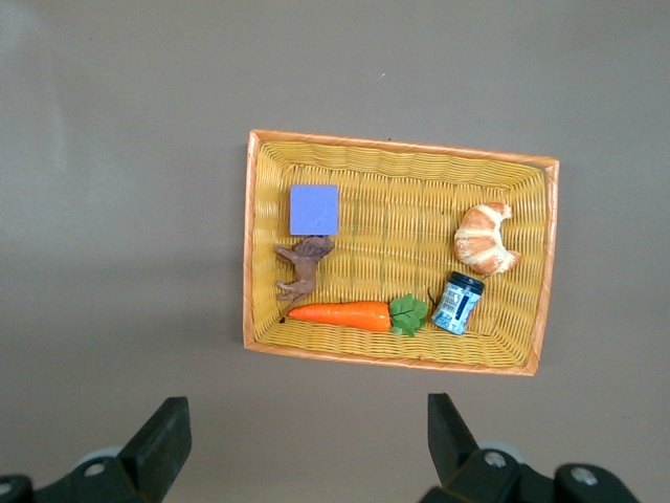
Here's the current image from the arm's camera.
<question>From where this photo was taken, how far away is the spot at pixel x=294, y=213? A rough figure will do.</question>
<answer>Approximately 51 cm</answer>
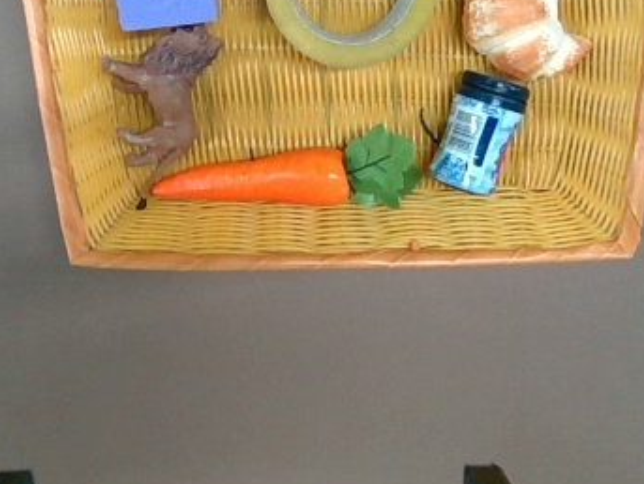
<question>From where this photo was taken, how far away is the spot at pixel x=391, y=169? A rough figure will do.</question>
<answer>Approximately 51 cm</answer>
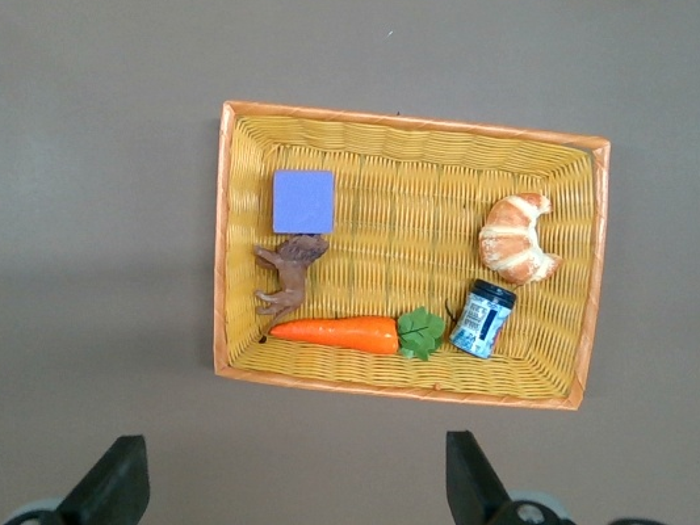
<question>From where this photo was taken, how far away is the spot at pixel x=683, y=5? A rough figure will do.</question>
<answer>Approximately 57 cm</answer>
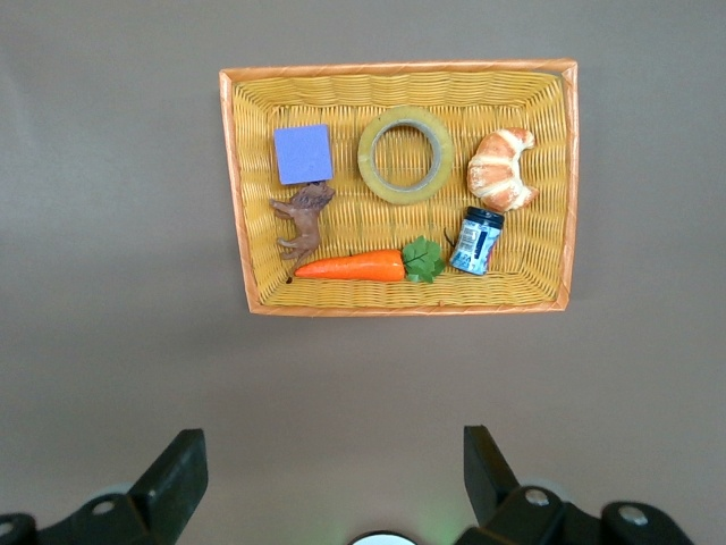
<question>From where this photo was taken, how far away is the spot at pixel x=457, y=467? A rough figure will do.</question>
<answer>Approximately 65 cm</answer>
